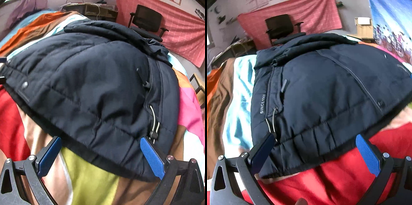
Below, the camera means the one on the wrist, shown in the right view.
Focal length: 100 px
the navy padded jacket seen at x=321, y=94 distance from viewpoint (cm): 14.6
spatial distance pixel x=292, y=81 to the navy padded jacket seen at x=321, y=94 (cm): 7.6
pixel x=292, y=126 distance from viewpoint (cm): 13.2
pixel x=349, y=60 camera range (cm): 21.0
